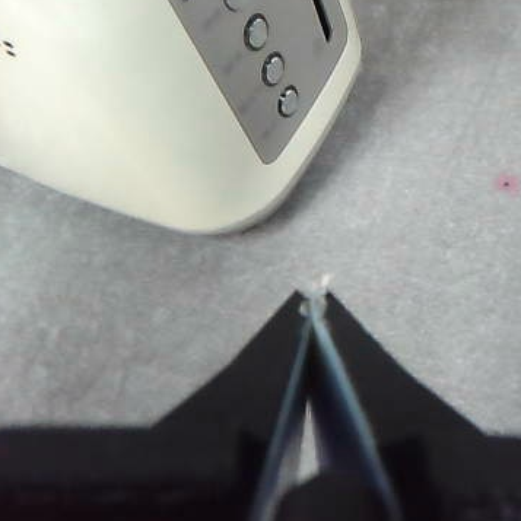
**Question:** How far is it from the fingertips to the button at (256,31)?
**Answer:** 5.7 inches.

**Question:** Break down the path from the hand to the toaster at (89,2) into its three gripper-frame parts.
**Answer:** Left by 2.8 inches; up by 1.9 inches; forward by 3.5 inches.

